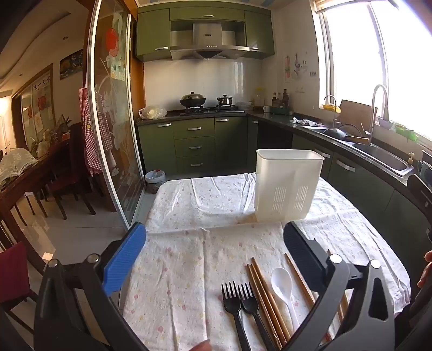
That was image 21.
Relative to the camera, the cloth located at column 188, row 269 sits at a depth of 0.26 meters.
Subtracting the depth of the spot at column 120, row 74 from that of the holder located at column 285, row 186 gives -0.84 meters.
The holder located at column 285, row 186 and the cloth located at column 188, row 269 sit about 0.25 meters from each other.
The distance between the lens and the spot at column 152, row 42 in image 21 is 1.38 meters.
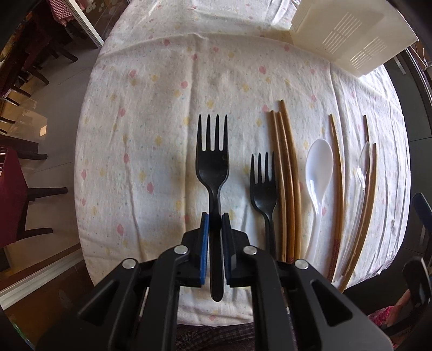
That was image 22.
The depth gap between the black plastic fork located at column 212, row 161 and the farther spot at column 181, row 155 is 0.02 meters.
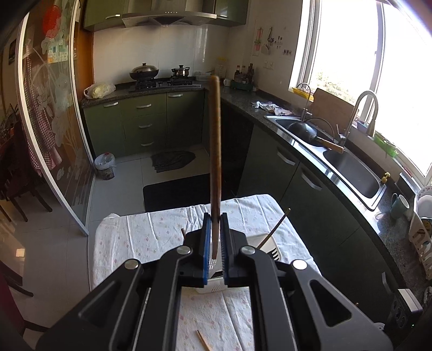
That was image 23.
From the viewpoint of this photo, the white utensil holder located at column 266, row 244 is 0.26 meters away.
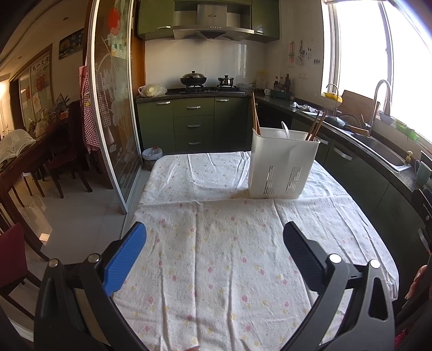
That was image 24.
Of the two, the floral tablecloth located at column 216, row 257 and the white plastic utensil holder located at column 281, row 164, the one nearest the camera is the floral tablecloth.
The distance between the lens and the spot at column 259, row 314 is 0.17 meters.
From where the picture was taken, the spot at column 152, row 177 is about 0.46 meters away.
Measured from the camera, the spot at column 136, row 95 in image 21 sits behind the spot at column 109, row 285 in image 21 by 1.62 meters.
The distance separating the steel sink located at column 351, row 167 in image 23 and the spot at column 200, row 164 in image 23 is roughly 1.48 meters.
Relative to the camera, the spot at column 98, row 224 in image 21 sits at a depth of 1.32 meters.
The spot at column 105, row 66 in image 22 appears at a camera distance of 0.14 meters.
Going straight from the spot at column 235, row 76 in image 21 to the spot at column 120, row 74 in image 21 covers 1.60 meters.
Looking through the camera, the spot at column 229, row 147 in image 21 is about 1.99 meters away.
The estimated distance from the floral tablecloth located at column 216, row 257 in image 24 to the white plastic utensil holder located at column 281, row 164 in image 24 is 0.22 meters.
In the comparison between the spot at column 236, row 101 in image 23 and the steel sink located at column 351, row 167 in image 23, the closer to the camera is the steel sink located at column 351, row 167 in image 23.
